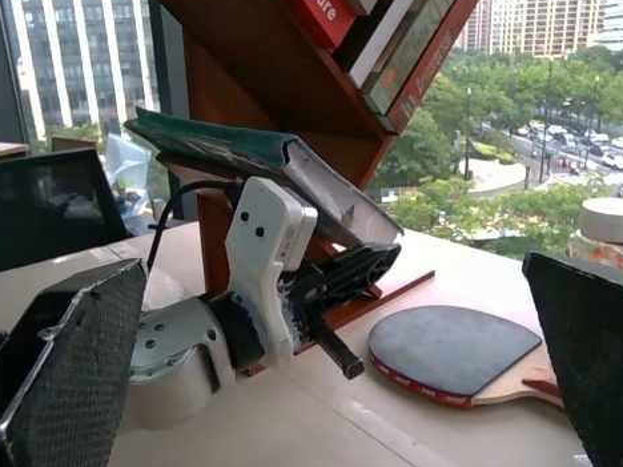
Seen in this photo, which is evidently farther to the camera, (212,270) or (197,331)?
(212,270)

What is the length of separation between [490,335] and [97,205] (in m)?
0.949

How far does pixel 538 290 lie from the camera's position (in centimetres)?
9.7

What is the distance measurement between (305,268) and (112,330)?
239 millimetres

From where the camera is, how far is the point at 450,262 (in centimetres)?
63.6

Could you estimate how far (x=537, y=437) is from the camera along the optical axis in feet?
1.200

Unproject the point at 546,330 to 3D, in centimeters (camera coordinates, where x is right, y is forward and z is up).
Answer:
(4.1, 9.5, -1.7)

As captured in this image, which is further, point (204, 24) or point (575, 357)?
point (204, 24)

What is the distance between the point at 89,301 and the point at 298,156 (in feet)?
0.908

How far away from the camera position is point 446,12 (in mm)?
474

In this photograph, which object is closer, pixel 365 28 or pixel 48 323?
pixel 48 323

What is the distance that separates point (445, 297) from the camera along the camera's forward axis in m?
0.553

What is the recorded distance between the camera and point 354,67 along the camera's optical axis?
0.428 meters

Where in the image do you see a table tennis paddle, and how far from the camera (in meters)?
[450,355], 0.437 meters

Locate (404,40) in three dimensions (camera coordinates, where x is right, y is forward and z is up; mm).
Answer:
(78, 445, 164)

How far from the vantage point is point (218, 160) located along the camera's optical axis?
16.30 inches

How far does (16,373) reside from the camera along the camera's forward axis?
60mm

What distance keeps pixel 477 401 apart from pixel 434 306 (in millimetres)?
134
